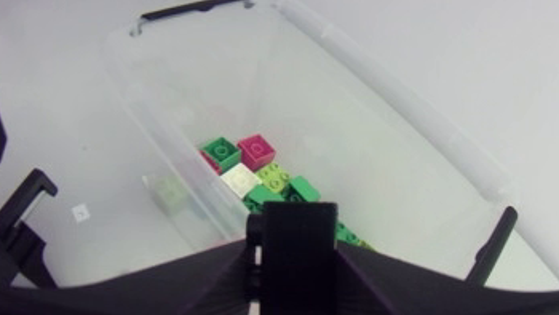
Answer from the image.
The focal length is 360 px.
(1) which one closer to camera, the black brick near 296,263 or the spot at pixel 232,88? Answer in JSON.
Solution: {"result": "black brick near 296,263"}
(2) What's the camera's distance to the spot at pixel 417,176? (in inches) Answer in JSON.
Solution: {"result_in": 11.1}
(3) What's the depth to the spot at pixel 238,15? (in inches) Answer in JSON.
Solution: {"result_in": 11.9}
